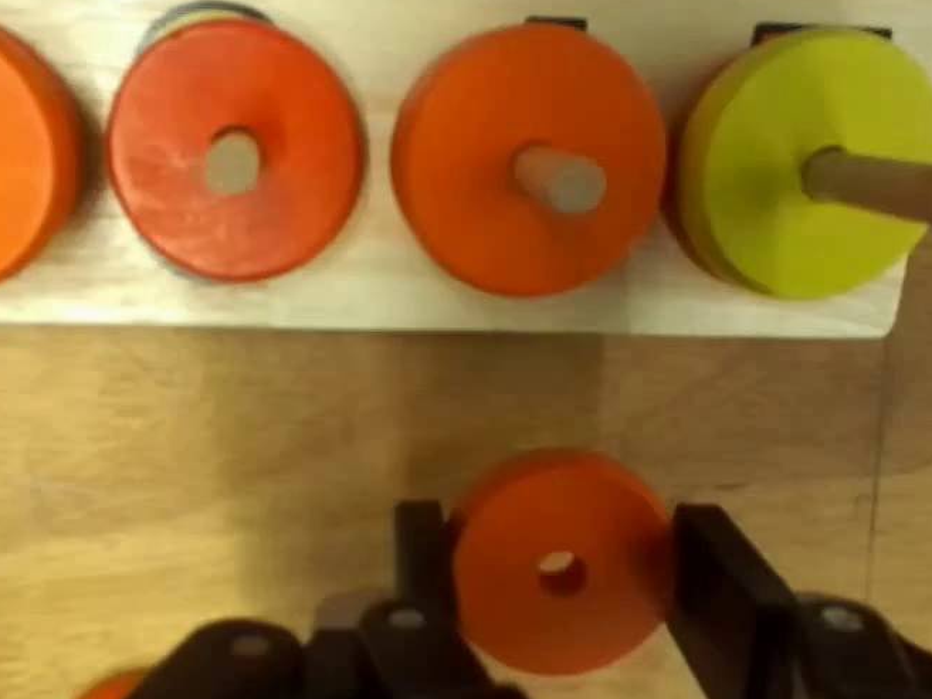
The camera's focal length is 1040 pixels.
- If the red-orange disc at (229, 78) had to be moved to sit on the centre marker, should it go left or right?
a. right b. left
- a
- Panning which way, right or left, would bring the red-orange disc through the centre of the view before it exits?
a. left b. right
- a
